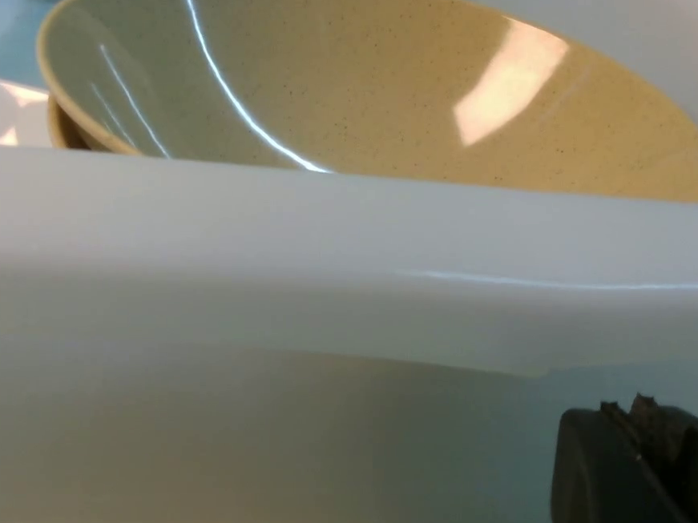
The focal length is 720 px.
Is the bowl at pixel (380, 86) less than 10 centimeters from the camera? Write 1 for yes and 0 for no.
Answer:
0
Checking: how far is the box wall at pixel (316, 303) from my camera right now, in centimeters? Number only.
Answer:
11.7
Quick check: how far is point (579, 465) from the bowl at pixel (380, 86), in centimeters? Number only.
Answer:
26.6
